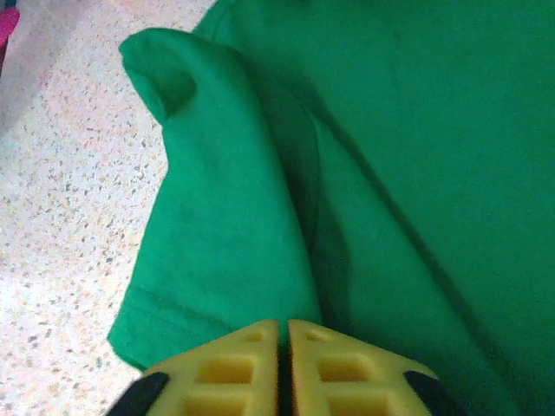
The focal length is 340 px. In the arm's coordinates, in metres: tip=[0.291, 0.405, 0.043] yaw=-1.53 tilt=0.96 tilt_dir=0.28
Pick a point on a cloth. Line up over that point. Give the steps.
Cloth: at (359, 184)
Going straight down, the gripper lands at: (309, 345)
Error right in the image ~ 0.024 m
Error up in the image ~ 0.054 m
Image right, in the arm's axes = (cos(yaw), sin(yaw)) = (cos(-1.53), sin(-1.53)) = (0.041, -0.999)
Image up, in the arm's axes = (-sin(yaw), cos(yaw)) = (0.999, 0.041)
Move = error right * image right + error up * image up = 0.024 * (0.041, -0.999) + 0.054 * (0.999, 0.041) = (0.055, -0.022) m
Goal = tip + move = (0.291, 0.405) + (0.055, -0.022) = (0.346, 0.383) m
Distance to move = sqrt(0.055**2 + (-0.022)**2) = 0.059 m
Lined up already (within 0.02 m)? 0.059 >= 0.02, so no
